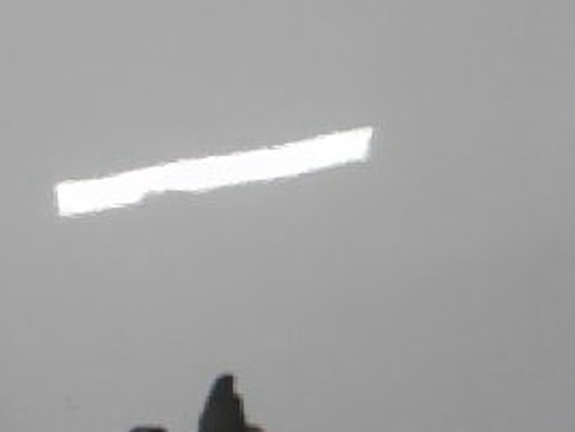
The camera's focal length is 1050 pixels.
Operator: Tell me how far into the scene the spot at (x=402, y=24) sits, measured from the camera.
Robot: 400 mm
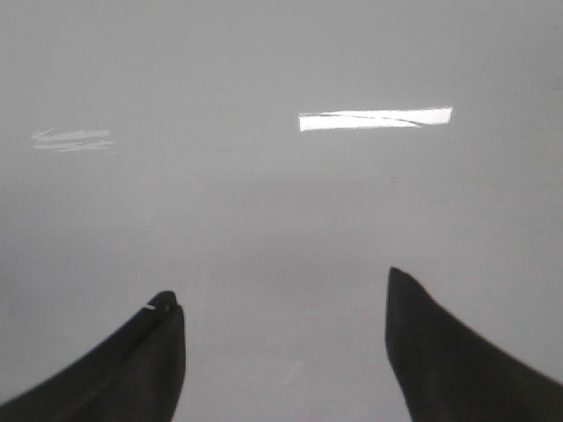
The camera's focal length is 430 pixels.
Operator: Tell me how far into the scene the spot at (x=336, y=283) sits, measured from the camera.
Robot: 389 mm
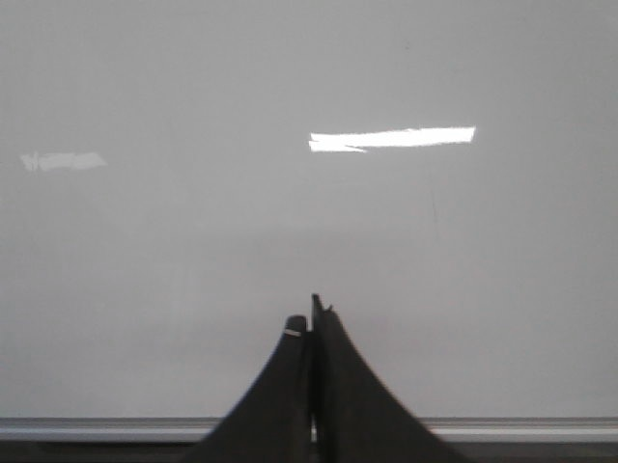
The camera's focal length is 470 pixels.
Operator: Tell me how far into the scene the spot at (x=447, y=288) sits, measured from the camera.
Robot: 346 mm
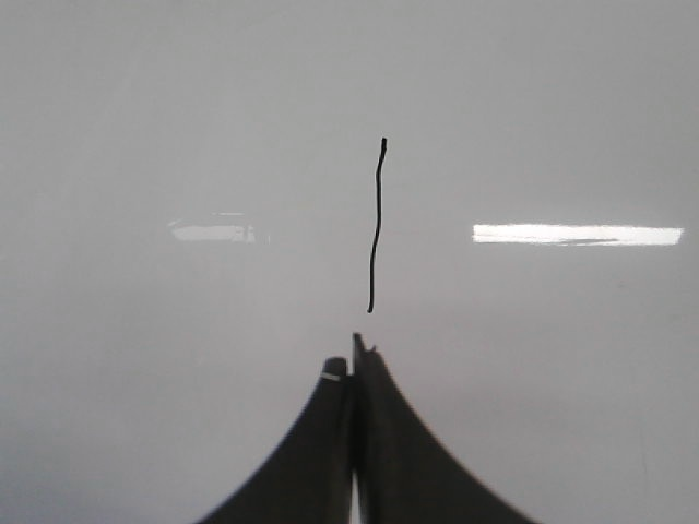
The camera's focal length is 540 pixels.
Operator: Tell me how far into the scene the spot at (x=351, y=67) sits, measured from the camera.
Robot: 433 mm
